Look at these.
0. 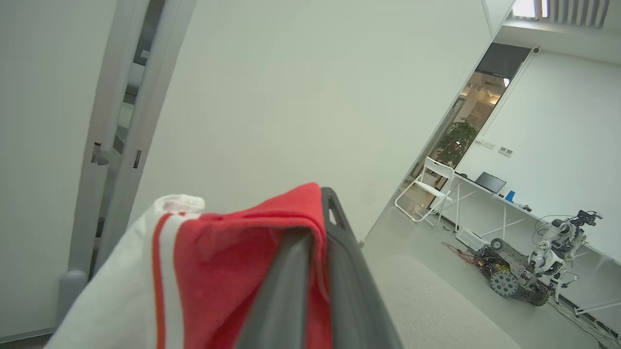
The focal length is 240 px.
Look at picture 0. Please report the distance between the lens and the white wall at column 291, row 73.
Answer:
0.501 m
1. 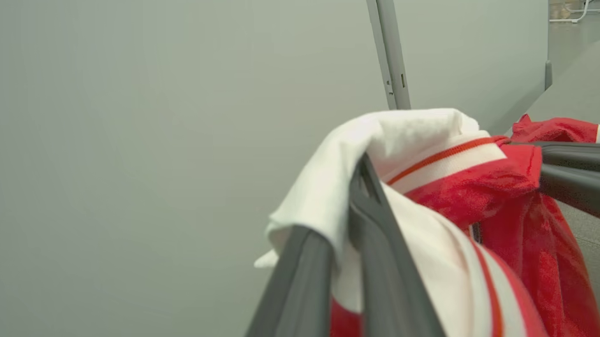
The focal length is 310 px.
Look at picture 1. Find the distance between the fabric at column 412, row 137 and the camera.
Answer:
0.115 m
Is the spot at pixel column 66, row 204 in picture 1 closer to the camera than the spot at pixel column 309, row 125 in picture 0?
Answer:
yes
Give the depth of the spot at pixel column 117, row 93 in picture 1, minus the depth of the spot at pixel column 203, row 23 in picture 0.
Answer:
0.068 m
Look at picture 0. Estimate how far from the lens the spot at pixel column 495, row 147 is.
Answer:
3.316 m
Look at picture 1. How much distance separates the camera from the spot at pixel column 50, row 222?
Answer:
0.442 m
